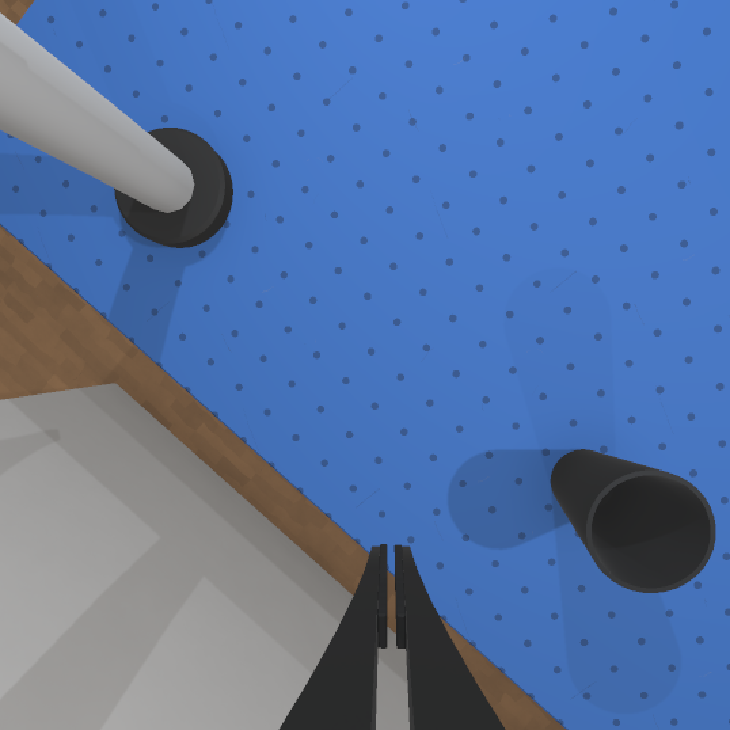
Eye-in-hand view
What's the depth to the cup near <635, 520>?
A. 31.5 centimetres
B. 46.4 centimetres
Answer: A.
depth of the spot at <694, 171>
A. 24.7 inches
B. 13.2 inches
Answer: B.
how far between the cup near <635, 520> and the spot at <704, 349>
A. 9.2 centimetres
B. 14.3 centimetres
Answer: B.
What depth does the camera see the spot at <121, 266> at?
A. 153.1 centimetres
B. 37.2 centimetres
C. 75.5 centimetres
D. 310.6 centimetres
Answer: B.
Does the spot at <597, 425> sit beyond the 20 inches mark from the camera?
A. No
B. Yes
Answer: A.
